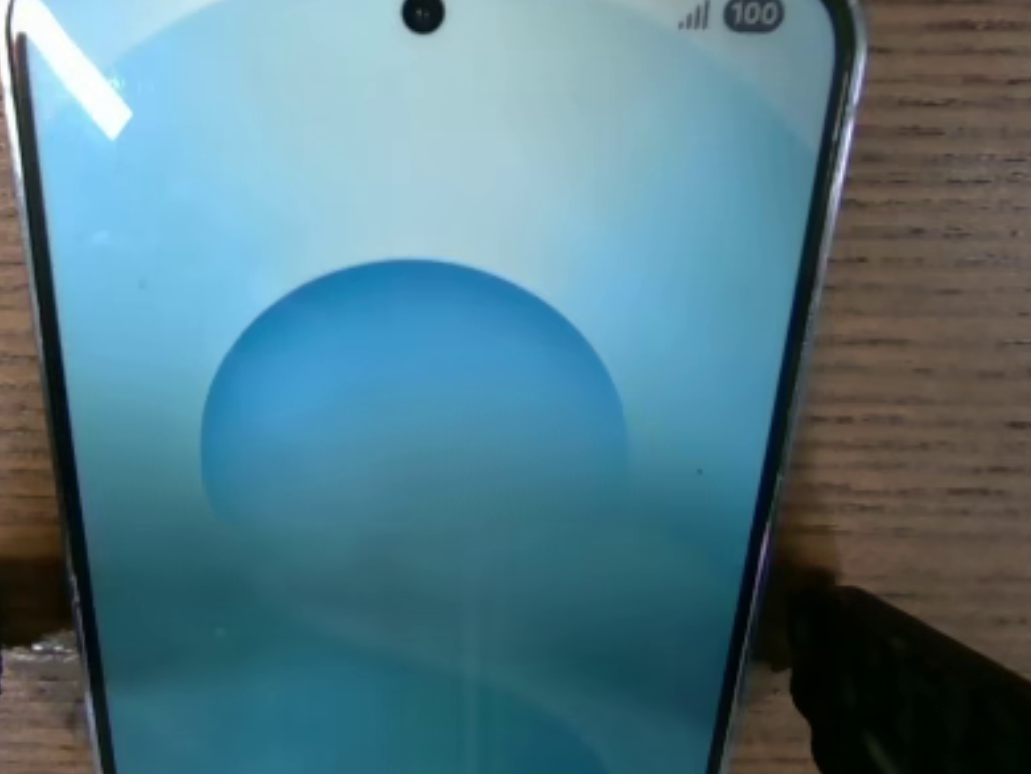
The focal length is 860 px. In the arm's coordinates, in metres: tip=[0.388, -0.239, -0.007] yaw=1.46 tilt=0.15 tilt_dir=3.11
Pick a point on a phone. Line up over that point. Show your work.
Phone: at (430, 170)
Where the gripper would land: (404, 627)
Offset right in the picture: about 0.002 m
Offset up in the picture: about 0.052 m
Picture right, in the arm's axes = (cos(yaw), sin(yaw)) = (cos(1.46), sin(1.46)) = (0.111, 0.994)
Picture up, in the arm's axes = (-sin(yaw), cos(yaw)) = (-0.994, 0.111)
Move = offset right * picture right + offset up * picture up = 0.002 * (0.111, 0.994) + 0.052 * (-0.994, 0.111) = (-0.051, 0.008) m
Target = tip + move = (0.388, -0.239) + (-0.051, 0.008) = (0.337, -0.231) m
Distance to move = sqrt((-0.051)^2 + 0.008^2) = 0.052 m
Lined up before the move (within 0.02 m)? 0.052 >= 0.02, so no
